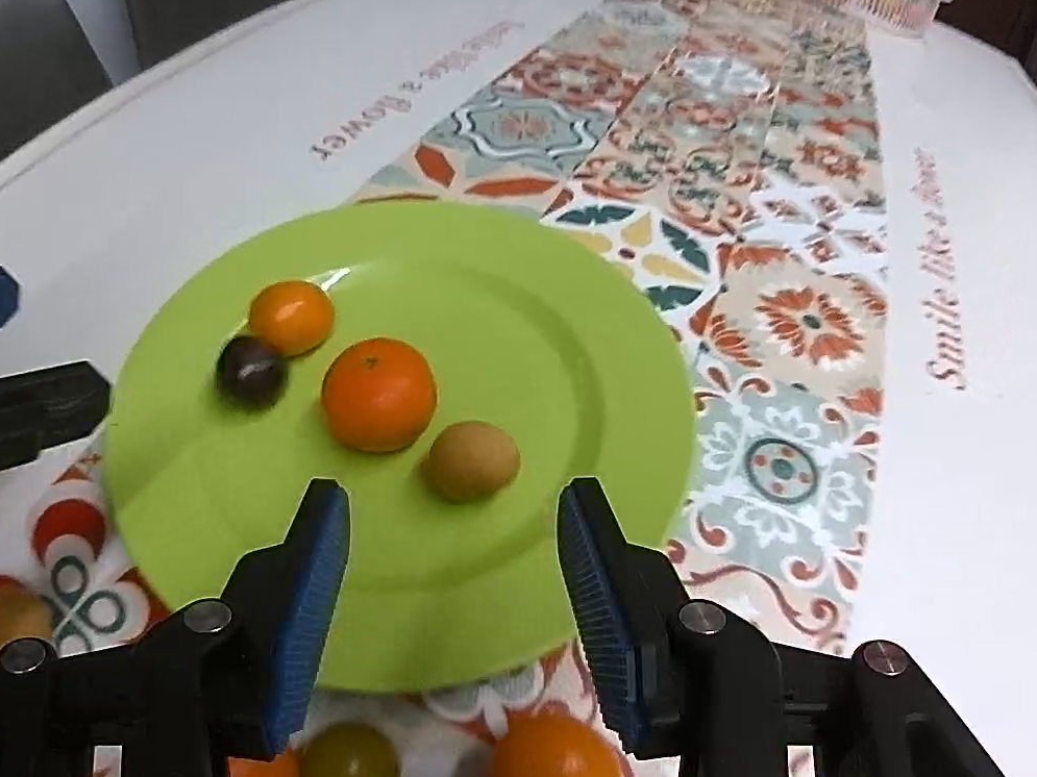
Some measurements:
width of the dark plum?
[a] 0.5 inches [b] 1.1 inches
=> [b]
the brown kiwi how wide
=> 1.2 inches.
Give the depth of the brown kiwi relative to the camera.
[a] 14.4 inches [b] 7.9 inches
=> [b]
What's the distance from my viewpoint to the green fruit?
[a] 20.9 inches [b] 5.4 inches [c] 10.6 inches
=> [b]
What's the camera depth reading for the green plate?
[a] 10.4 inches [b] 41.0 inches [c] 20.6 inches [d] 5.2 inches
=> [a]
